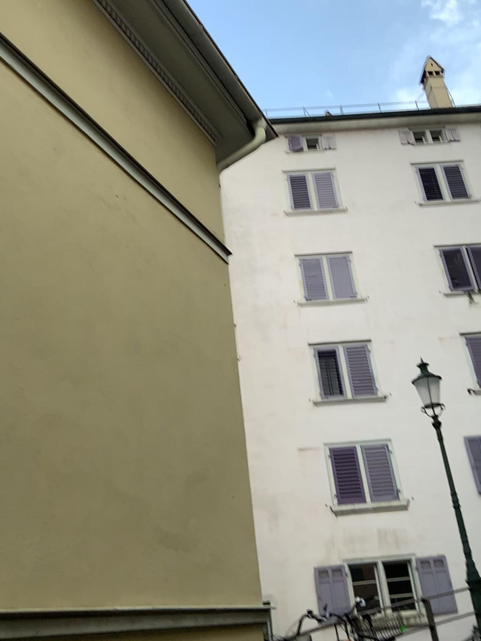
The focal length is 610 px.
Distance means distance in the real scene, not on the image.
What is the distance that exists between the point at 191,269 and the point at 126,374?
4.92 ft

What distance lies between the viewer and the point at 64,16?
13.7ft

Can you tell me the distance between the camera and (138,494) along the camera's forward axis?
3382mm

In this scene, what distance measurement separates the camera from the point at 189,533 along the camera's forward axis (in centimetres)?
372

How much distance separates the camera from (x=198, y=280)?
4928 millimetres

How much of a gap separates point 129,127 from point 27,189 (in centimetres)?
153

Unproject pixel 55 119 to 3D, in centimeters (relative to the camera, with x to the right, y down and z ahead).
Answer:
(-113, -123, 372)

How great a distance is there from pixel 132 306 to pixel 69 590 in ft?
5.64

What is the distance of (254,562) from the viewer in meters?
4.45

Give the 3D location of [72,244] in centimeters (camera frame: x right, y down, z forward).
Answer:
(-97, -44, 351)

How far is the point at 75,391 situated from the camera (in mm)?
3172

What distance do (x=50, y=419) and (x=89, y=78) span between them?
2519 millimetres

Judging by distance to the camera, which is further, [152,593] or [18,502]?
[152,593]

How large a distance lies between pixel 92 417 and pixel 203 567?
4.17 ft

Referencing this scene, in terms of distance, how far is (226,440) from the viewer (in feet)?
15.0

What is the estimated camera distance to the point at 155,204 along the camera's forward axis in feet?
15.0

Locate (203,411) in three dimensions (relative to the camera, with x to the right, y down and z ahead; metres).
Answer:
(-0.26, 0.65, 4.36)

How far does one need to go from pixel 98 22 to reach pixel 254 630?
4.54 m

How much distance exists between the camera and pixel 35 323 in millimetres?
3047
